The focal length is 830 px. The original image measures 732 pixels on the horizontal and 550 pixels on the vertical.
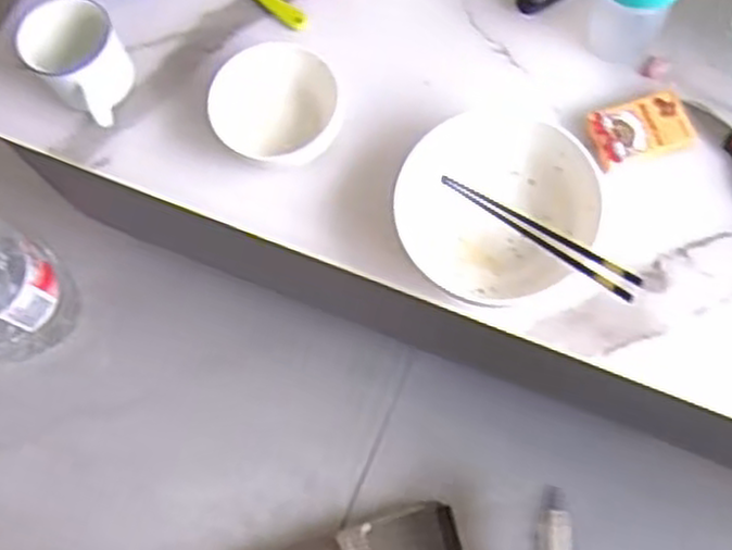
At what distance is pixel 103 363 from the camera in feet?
4.123

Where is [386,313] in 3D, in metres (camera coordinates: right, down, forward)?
(0.029, 0.054, 1.177)

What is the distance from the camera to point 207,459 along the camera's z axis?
3.990 feet

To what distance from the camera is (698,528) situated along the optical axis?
3.483ft

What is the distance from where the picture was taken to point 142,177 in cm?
90.0

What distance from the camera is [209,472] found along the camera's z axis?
1.212m

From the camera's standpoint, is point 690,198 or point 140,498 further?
point 140,498

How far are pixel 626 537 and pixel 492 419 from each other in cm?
22.9

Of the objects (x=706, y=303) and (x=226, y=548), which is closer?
(x=706, y=303)

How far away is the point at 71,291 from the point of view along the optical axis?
1.259 meters

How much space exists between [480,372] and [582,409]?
148 mm

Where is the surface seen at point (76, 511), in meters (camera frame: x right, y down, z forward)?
(-0.410, 0.335, 1.224)

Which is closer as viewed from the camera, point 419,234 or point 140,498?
point 419,234

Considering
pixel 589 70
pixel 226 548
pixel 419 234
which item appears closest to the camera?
pixel 419 234

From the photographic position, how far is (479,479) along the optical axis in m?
1.130

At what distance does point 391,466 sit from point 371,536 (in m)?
0.101

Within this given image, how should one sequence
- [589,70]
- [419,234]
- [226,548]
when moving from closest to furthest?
[419,234], [589,70], [226,548]

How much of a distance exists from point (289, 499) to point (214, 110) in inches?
21.87

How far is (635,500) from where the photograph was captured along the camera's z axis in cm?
108.3

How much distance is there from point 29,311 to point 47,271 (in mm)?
58

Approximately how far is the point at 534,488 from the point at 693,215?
0.461 m

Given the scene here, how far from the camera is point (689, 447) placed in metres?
1.078

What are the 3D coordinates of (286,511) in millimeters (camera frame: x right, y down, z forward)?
(-105, 315, 1129)
